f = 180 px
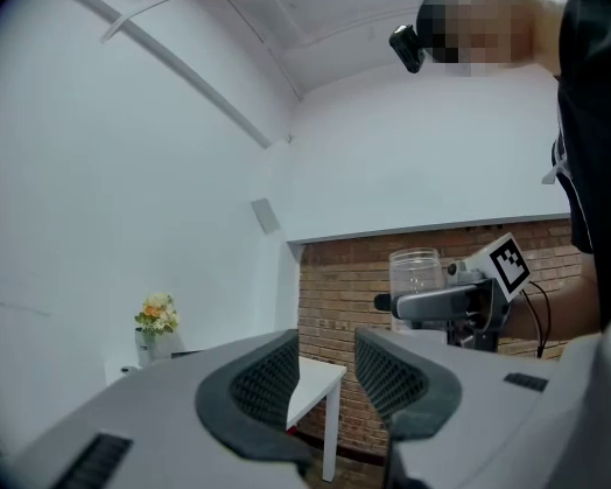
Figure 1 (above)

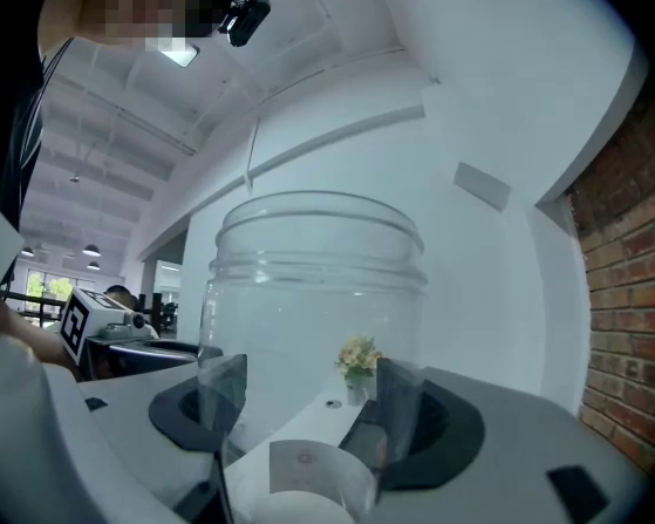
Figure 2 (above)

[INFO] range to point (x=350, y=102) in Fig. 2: 912 mm
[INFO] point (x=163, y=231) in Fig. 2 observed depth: 1985 mm
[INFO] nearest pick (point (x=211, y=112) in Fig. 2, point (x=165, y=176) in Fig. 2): point (x=211, y=112) in Fig. 2
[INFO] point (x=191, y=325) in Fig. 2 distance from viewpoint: 1226 mm
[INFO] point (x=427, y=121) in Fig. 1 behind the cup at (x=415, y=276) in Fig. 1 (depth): 630 mm
